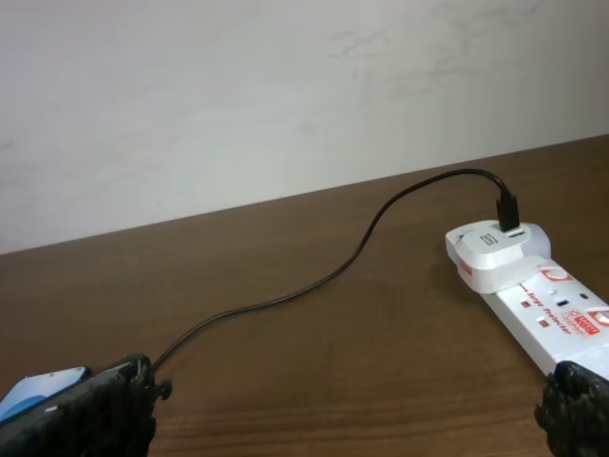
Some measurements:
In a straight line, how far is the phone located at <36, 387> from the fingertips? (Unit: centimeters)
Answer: 41.1 centimeters
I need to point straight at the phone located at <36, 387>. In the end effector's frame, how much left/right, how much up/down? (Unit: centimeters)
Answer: 28.9 centimeters to the left / 21.3 centimeters down
